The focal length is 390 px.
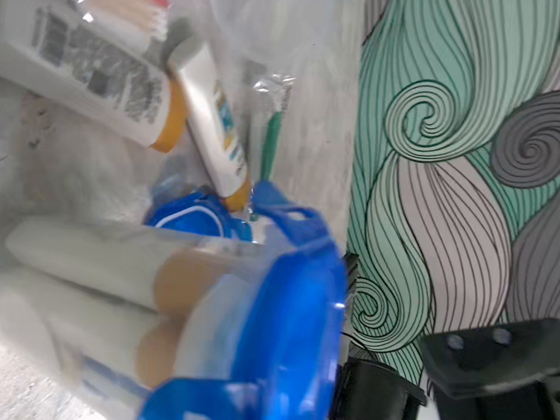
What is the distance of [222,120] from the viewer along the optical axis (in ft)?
0.906

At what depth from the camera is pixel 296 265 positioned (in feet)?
0.363

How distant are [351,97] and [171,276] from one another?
20.62 inches

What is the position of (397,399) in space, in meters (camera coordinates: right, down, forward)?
(0.124, 0.194, 0.441)

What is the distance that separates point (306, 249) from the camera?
0.118m

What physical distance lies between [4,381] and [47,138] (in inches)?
4.66

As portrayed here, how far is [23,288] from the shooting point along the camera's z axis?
0.147 meters

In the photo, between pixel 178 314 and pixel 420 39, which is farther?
pixel 420 39

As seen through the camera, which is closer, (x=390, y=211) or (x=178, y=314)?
(x=178, y=314)

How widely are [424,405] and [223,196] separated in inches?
12.85

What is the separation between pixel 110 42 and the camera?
188 mm

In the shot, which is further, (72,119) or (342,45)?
(342,45)

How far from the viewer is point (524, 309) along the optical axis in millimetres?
694

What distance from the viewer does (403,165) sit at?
0.710m

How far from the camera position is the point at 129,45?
221 mm

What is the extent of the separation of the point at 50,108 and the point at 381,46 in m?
0.593

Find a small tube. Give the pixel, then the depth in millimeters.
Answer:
(213, 124), 271 millimeters

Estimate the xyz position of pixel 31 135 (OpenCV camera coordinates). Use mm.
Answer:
(-120, -34, 175)
